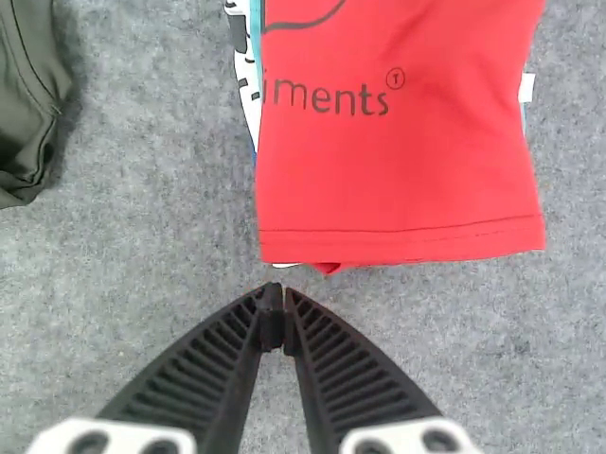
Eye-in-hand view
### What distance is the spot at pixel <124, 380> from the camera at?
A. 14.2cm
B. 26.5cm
B

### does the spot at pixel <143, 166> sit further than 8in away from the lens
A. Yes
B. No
A

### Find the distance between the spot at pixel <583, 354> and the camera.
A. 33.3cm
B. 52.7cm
A

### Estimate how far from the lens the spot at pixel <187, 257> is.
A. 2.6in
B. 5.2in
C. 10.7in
C

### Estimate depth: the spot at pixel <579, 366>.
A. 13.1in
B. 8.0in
A

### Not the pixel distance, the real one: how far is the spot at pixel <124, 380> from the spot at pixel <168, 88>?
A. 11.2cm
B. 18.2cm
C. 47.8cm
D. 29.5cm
B

